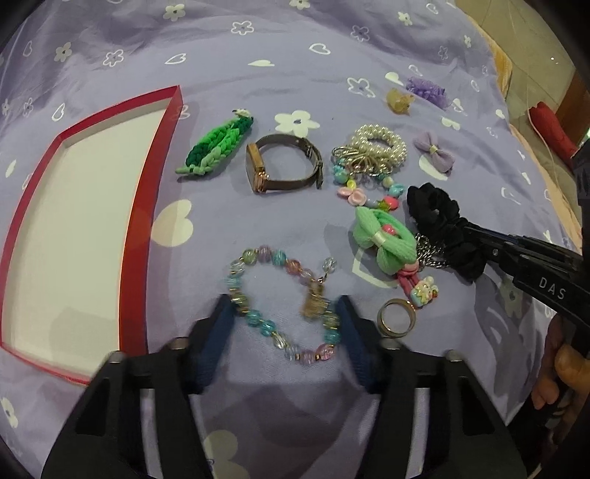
How far is the point at [366, 177] from where the picture was taken?
Close to 6.8 inches.
depth of the point at [162, 283] relative to the point at [357, 353], how much more
Around 1.7 inches deeper.
Range to the point at [292, 204]?
6.1 inches from the camera.
Is the point at [336, 370] in front of the point at [202, 276], as seen from the camera?
yep
Camera distance of the point at [356, 95]?
Looks like 9.3 inches.
